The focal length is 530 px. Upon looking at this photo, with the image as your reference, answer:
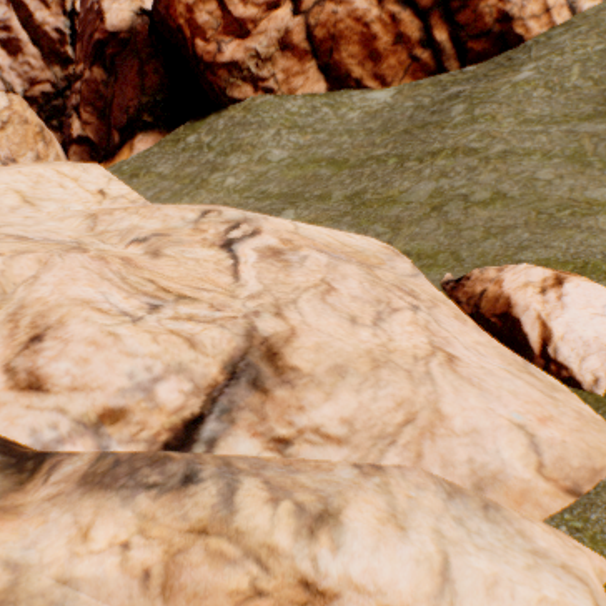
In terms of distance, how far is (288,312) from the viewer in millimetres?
9004

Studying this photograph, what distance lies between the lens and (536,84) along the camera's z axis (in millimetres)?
21779

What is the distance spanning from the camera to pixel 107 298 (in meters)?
8.37

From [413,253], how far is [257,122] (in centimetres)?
1719

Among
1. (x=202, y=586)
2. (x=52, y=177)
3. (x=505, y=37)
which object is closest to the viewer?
(x=202, y=586)

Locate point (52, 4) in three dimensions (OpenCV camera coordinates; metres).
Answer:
(-22.89, -27.32, 46.36)

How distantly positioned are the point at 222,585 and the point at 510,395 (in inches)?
200

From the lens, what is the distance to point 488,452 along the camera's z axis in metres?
7.31

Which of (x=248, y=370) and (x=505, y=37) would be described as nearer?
(x=248, y=370)

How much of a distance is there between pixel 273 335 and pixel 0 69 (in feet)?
183

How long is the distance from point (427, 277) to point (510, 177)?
5362 millimetres

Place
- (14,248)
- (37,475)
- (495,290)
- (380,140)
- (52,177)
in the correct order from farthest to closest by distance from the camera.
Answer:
(380,140), (52,177), (495,290), (14,248), (37,475)

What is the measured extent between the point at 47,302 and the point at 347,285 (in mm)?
5204

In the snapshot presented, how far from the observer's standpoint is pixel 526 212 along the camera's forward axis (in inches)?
548

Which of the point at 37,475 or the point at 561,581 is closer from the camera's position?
the point at 561,581

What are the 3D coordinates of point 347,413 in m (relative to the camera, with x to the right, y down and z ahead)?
(0.61, 1.55, 7.67)

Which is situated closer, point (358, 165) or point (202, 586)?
point (202, 586)

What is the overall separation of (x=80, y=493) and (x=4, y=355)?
3.14 metres

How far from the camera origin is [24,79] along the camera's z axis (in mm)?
49145

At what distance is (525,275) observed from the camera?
35.0 ft

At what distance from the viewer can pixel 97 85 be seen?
37.9 m

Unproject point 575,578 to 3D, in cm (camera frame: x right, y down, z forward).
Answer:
(262, 265, 542)

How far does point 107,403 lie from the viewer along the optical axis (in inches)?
283
